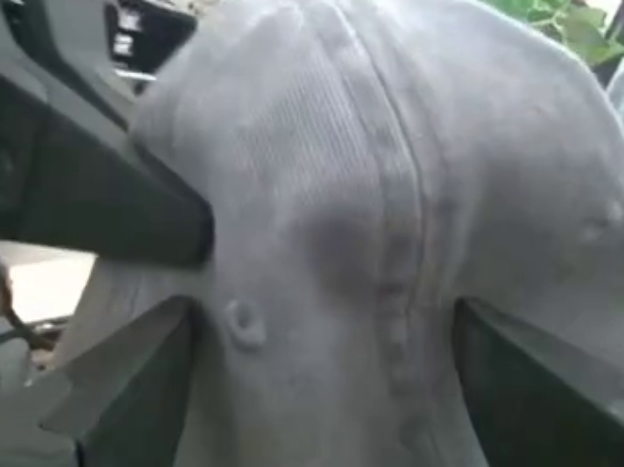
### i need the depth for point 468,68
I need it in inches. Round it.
Approx. 4 in.

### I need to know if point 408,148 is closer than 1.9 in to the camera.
No.

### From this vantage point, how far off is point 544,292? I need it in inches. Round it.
Approx. 4 in.

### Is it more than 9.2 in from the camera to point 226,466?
No.

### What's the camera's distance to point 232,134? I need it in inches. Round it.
Approx. 4 in.

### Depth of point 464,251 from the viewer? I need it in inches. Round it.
Approx. 4 in.

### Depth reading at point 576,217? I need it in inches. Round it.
Approx. 4 in.

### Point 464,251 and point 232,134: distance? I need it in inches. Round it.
Approx. 2 in.

